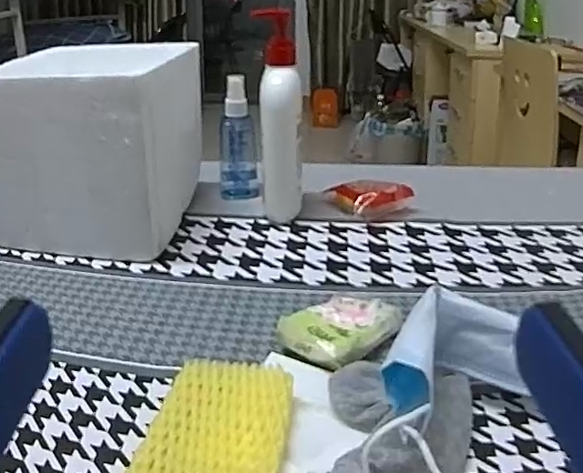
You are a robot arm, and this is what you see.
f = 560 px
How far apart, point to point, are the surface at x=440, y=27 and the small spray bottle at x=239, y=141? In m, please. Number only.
2.413

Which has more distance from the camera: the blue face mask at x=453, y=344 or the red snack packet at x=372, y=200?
red snack packet

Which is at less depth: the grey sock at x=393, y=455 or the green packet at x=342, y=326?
grey sock

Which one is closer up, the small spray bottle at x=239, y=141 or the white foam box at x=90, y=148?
white foam box

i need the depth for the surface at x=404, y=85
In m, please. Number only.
3.216

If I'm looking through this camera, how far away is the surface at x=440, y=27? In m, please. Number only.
2.633

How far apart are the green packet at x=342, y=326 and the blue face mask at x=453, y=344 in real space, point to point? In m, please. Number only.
0.085

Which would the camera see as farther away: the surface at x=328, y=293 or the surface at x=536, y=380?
surface at x=328, y=293

